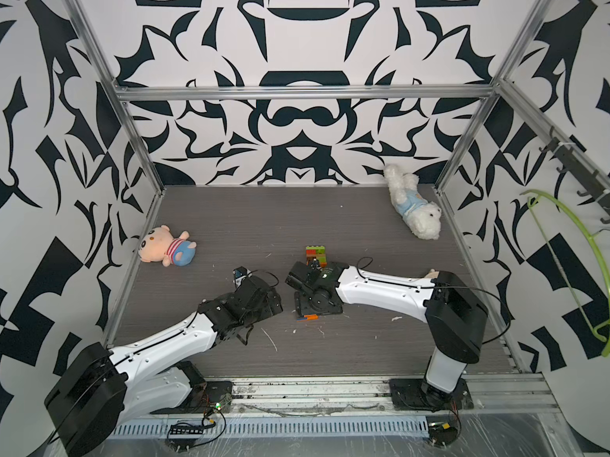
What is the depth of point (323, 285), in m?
0.61
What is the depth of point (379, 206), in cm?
117.3
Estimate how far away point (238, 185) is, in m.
1.26
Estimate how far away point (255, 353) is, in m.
0.83
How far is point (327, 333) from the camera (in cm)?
86.0
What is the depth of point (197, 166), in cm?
119.6
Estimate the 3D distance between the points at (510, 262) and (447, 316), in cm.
61.4
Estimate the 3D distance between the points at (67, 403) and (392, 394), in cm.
69.1
